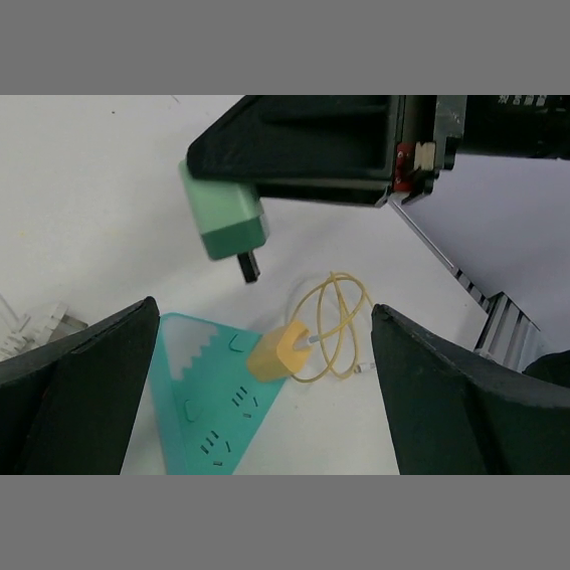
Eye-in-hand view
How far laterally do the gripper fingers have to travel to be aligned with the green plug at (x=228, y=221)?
For the green plug at (x=228, y=221): 16 mm left.
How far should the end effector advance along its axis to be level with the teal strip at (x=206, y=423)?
Still 9 mm.
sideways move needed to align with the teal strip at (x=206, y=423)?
Best guess: 46 mm left.
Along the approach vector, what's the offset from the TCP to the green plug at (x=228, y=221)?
It's 40 mm.
